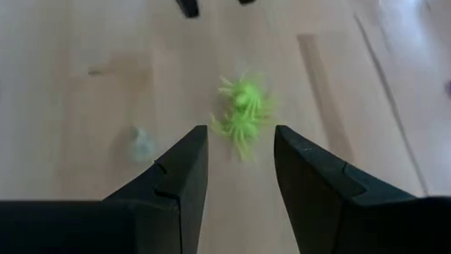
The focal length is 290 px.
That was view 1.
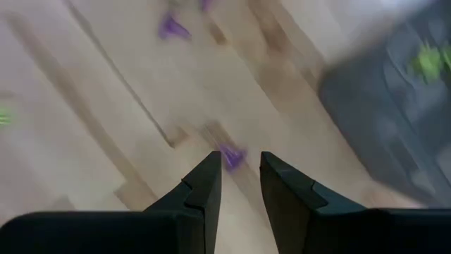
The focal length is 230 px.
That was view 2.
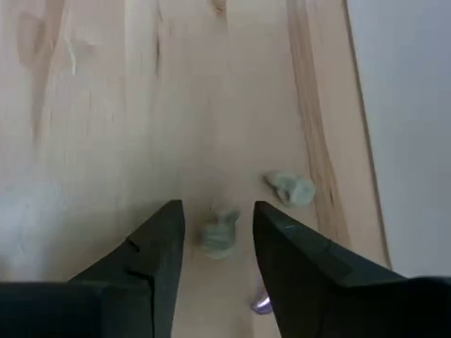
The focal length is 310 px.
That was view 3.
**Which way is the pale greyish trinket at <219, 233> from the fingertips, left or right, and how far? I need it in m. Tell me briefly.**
0.002 metres left, roughly.

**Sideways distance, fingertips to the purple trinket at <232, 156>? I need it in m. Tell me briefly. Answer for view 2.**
About 0.004 metres left.

